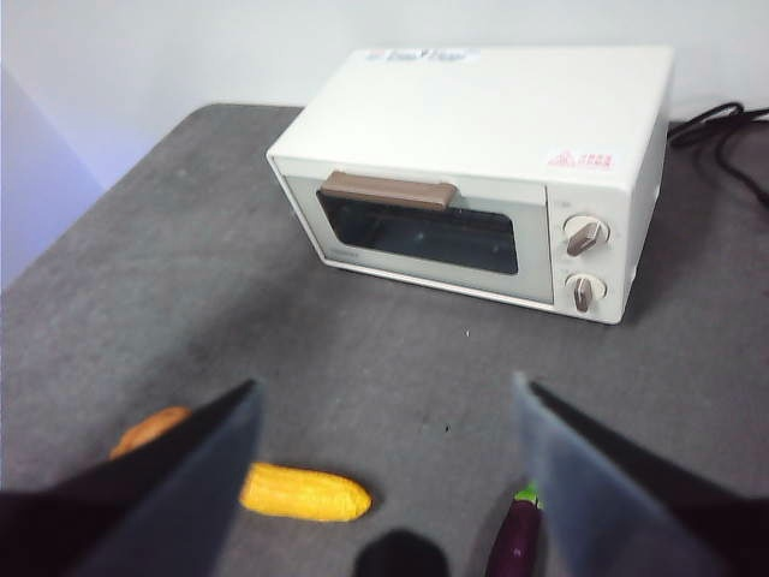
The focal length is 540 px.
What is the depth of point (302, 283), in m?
0.714
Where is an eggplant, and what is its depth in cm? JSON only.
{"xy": [519, 536], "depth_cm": 43.4}
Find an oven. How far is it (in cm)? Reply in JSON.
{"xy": [481, 180], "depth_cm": 46.1}
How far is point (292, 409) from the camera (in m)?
0.593
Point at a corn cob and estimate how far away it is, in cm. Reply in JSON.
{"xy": [303, 493], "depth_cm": 49.0}
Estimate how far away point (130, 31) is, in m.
1.041
